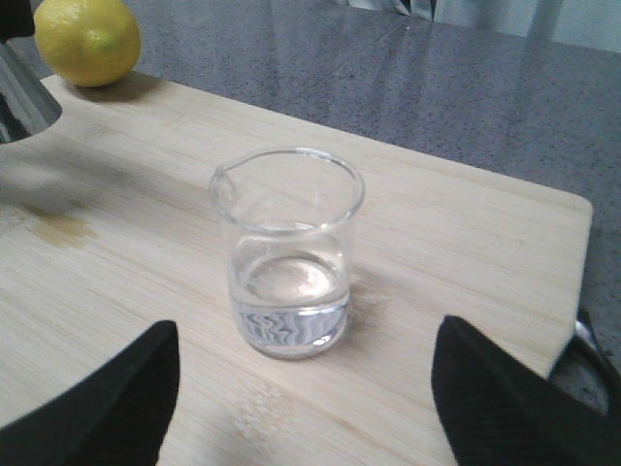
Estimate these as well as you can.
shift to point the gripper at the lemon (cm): 13.8 to the left, 7.3 up
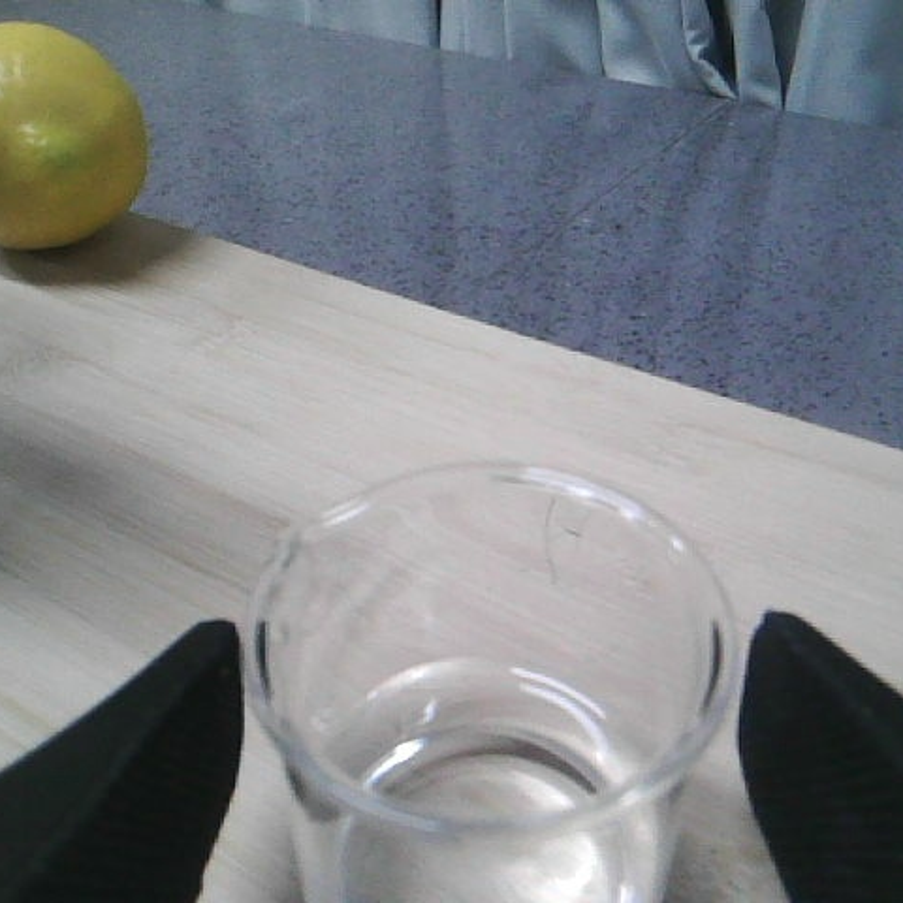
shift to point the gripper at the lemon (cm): 12.8 to the left, 5.7 up
